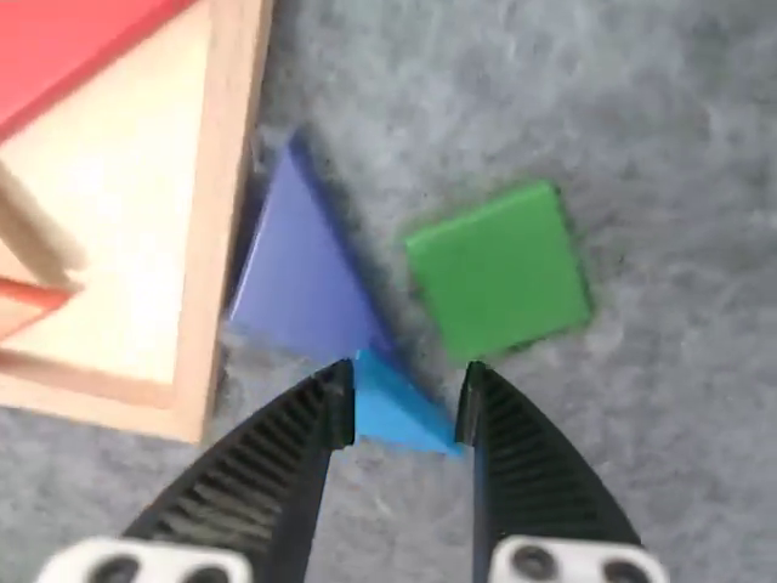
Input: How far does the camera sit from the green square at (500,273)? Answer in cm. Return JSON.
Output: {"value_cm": 13.3}
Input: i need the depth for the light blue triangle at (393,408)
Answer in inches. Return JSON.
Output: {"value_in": 5.4}
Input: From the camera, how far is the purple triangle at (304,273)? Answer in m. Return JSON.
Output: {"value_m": 0.131}
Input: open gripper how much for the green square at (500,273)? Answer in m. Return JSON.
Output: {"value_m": 0.038}
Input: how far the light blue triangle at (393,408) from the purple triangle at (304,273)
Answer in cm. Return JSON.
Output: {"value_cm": 4.0}
